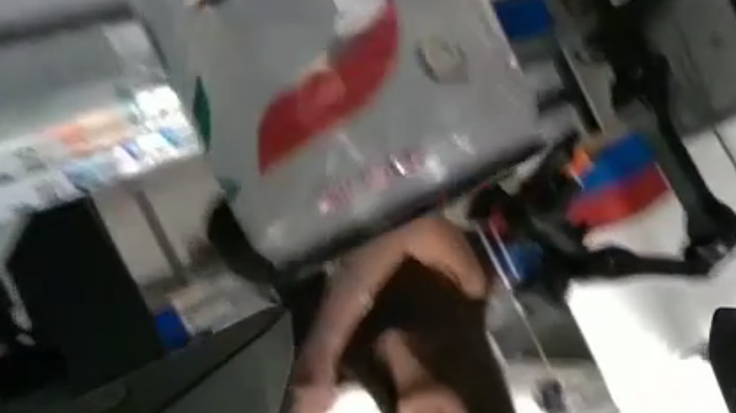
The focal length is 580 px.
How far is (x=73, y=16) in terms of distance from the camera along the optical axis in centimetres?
28.1

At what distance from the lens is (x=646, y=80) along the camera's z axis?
33.61 inches

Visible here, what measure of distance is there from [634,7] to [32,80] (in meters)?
0.82

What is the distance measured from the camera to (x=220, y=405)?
0.08 metres

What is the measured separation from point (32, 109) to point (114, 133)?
38 mm

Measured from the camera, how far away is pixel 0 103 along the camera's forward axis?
26.3 centimetres

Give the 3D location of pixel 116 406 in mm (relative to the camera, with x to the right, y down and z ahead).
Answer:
(-29, 23, 69)

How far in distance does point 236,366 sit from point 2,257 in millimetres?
364

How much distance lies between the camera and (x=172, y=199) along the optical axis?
10.150 ft

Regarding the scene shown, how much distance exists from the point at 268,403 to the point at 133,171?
29.3 centimetres

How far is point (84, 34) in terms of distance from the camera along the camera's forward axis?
281 millimetres

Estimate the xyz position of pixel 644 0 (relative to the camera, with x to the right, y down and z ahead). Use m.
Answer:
(0.412, -0.308, 0.818)

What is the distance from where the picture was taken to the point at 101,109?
0.935ft

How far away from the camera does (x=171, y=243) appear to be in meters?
3.06

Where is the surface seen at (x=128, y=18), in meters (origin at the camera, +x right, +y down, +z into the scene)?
(-0.110, -0.088, 0.288)

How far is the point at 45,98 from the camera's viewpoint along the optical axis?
26.9 cm
